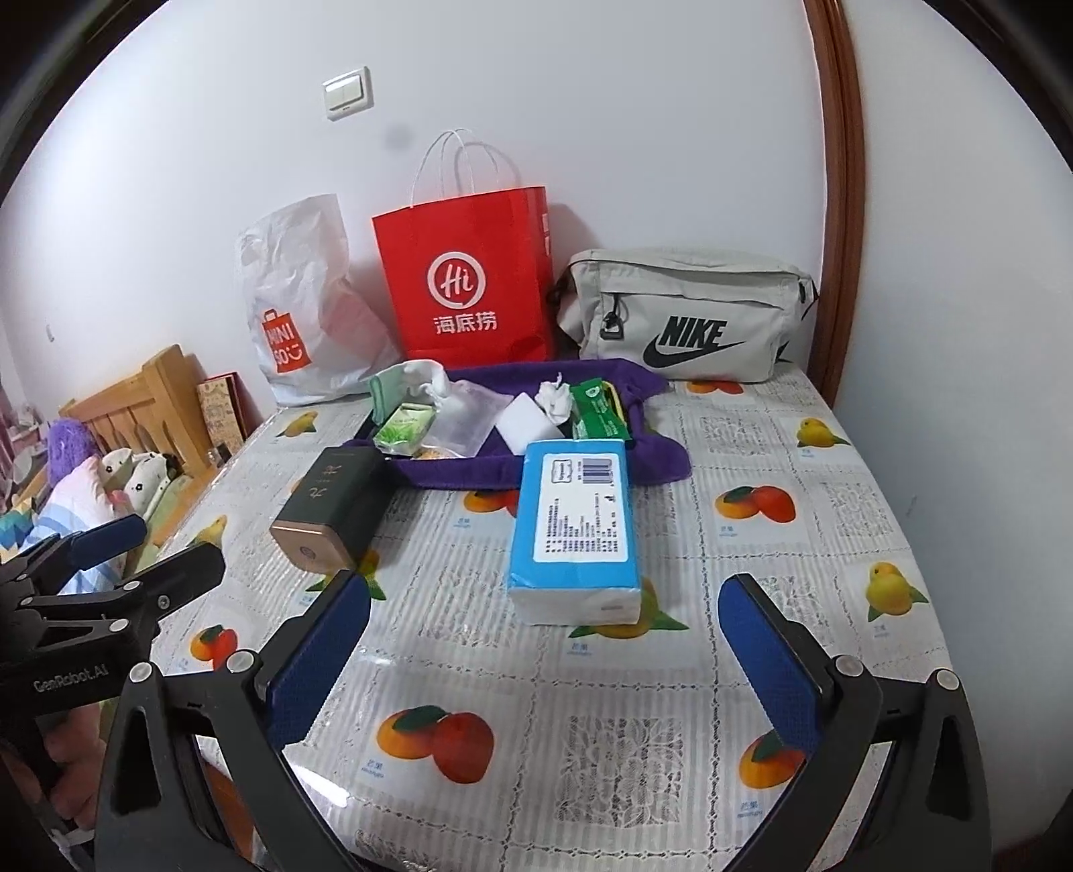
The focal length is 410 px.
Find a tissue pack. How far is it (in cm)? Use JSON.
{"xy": [571, 573], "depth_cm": 26.6}
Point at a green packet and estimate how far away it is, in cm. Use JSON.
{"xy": [594, 419], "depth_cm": 42.2}
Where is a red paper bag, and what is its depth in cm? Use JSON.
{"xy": [467, 264], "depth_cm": 51.5}
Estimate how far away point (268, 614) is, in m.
0.305
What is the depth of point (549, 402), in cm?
45.2
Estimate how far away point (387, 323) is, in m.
0.654
